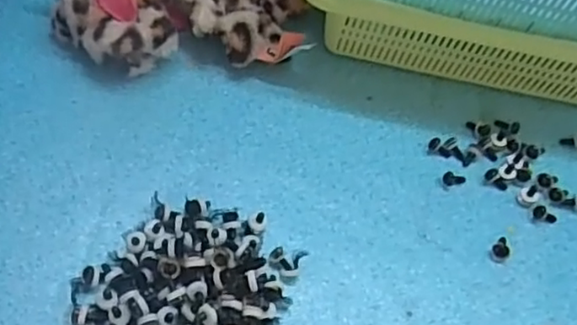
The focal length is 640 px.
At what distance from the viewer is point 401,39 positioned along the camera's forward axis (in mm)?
482

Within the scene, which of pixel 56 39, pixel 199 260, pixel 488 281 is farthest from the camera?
pixel 56 39

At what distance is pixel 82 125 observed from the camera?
44.1 centimetres

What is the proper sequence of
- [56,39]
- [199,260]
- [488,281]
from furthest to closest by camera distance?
[56,39] > [488,281] > [199,260]

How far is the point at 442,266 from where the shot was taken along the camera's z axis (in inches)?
16.95

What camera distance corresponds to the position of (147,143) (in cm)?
44.3

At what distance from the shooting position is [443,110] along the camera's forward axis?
0.494 meters

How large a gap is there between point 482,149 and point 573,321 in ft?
0.410

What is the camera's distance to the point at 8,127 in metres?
0.430

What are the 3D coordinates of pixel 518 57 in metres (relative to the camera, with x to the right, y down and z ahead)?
(0.164, -0.076, 0.481)

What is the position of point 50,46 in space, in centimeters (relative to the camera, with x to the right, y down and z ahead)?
(-18.2, -8.9, 47.4)

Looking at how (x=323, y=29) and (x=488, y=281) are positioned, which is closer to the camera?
(x=488, y=281)

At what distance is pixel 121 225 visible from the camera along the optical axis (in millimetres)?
406

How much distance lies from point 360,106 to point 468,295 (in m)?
0.152

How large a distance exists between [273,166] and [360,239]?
0.076 metres

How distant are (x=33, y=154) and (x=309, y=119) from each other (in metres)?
0.197

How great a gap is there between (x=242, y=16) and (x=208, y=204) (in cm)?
14.7

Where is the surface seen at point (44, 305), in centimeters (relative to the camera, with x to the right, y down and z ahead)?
(-14.5, 8.5, 37.2)

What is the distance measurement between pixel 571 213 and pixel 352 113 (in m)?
0.162

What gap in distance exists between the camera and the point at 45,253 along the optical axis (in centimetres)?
38.9

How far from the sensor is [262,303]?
1.261ft

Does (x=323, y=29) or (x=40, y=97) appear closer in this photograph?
(x=40, y=97)

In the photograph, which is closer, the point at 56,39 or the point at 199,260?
the point at 199,260
